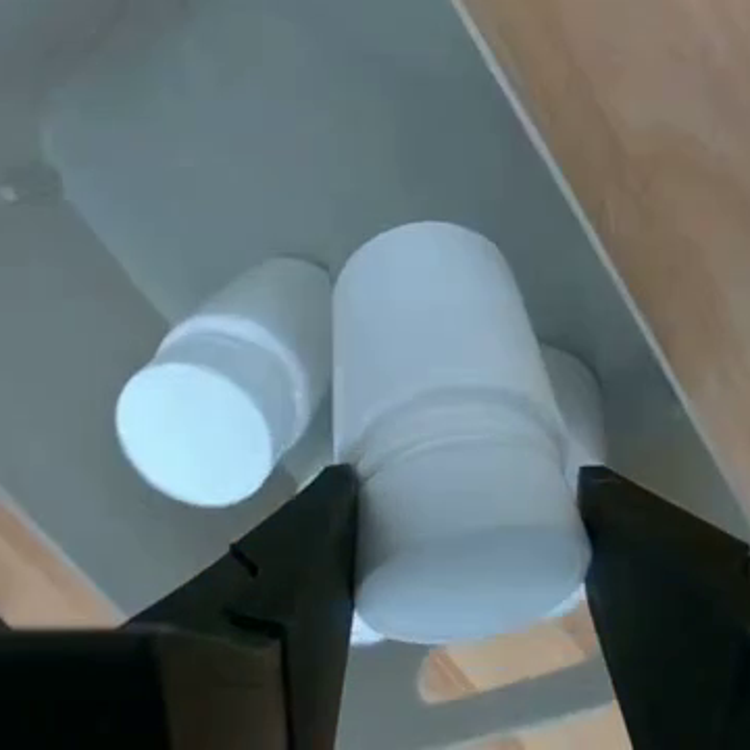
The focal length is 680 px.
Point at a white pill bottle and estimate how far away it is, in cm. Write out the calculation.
Position in the image: (434, 357)
Opposite edges: (334, 445), (563, 416)
Apparent size = √((563 - 334)² + (445 - 416)²) = 231 px
Physical size ≈ 3.6 cm
Depth = focal length × physical size / apparent size = 680 × 3.6 / 231 = 10.6 cm
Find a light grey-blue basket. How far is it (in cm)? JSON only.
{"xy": [42, 248], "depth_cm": 18.9}
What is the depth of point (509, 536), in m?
0.084
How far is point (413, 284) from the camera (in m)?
0.118
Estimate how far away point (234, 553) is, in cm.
7.4
